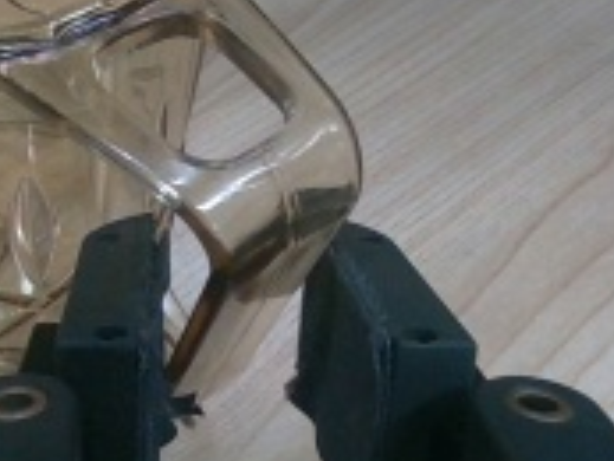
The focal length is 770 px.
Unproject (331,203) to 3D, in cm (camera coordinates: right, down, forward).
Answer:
(0.2, -0.2, 7.4)

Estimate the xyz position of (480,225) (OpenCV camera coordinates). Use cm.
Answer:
(3.9, -0.1, 18.9)

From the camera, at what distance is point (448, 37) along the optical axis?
0.745 ft

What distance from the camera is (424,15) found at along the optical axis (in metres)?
0.231

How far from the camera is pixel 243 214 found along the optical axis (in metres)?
0.068

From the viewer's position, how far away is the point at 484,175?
199mm

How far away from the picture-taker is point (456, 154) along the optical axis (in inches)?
7.93

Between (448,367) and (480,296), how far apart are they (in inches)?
4.30

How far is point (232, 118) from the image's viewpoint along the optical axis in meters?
0.194

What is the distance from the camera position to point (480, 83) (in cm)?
21.8

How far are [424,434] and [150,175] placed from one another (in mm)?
34

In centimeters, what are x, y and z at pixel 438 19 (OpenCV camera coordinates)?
(3.6, -6.0, 23.1)

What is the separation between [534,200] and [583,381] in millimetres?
47

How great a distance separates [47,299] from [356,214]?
8.1 centimetres

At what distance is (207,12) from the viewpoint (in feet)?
0.279

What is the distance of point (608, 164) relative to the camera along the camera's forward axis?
20.9 centimetres
